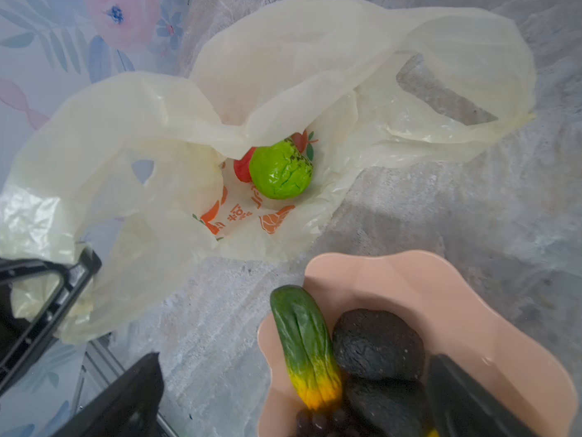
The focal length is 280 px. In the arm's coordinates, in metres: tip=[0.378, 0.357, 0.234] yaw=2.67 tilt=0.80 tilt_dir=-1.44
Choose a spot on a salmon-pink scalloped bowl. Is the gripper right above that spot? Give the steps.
Salmon-pink scalloped bowl: pixel (411, 284)
Where the gripper would land: (406, 301)
Gap right in the image ≈ 0.007 m
Gap up in the image ≈ 0.016 m
Image right, in the arm's axes = (cos(yaw), sin(yaw)) = (cos(2.67), sin(2.67)) = (-0.891, 0.454)
Image up, in the arm's axes = (-sin(yaw), cos(yaw)) = (-0.454, -0.891)
Move = gap right × image right + gap up × image up = 0.007 × (-0.891, 0.454) + 0.016 × (-0.454, -0.891) = (-0.014, -0.011) m
New position = tip + move = (0.378, 0.357) + (-0.014, -0.011) = (0.364, 0.346) m
Length of the move = √((-0.014)² + (-0.011)²) = 0.018 m
Lined up (within 0.02 m)? 0.018 < 0.02, so yes
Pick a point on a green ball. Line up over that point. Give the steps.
Green ball: pixel (281, 170)
Where the gripper would land: (406, 301)
Gap right in the image ≈ -0.115 m
Gap up in the image ≈ 0.126 m
Image right, in the arm's axes = (cos(yaw), sin(yaw)) = (cos(2.67), sin(2.67)) = (-0.891, 0.454)
Image up, in the arm's axes = (-sin(yaw), cos(yaw)) = (-0.454, -0.891)
Move = gap right × image right + gap up × image up = -0.115 × (-0.891, 0.454) + 0.126 × (-0.454, -0.891) = (0.045, -0.164) m
New position = tip + move = (0.378, 0.357) + (0.045, -0.164) = (0.423, 0.193) m
Length of the move = √(0.045² + (-0.164)²) = 0.170 m
Lined up to begin with (within 0.02 m)? 0.170 ≥ 0.02, so no
